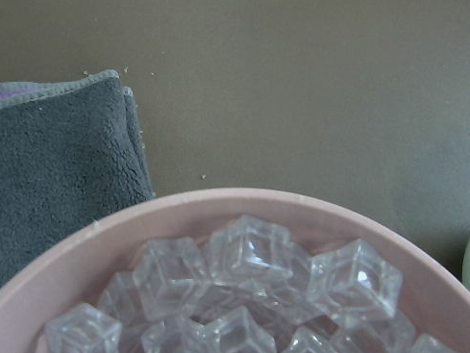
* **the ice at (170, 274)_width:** 2.6 cm
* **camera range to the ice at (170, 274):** 15.6 cm
